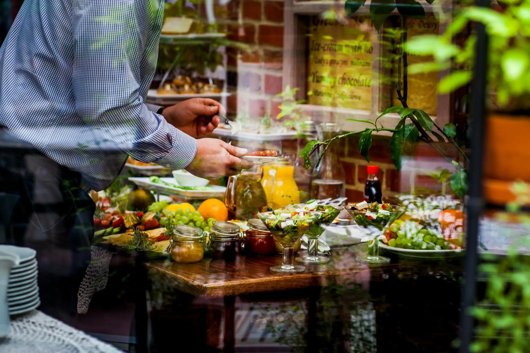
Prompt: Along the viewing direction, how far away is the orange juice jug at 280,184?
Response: 325.3 cm.

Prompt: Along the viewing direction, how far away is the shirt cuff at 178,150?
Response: 262.5 cm.

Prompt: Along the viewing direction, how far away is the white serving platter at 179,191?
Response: 336.9 cm.

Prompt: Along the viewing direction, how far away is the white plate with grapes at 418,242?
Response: 283.0 cm.

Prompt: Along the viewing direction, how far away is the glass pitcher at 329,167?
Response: 339.4 cm.

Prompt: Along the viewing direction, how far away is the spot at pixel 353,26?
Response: 349.8 cm.

